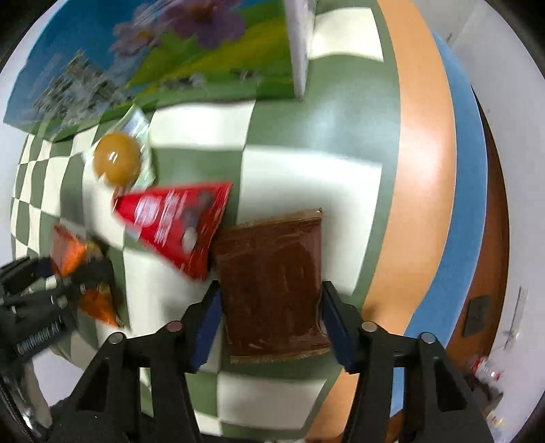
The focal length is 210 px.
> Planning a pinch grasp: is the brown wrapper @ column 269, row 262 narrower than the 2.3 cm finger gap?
nope
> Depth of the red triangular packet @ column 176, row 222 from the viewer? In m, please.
around 0.115 m
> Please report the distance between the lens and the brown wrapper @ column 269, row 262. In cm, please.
around 10.7 cm
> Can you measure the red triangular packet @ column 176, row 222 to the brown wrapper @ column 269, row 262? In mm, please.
around 59 mm
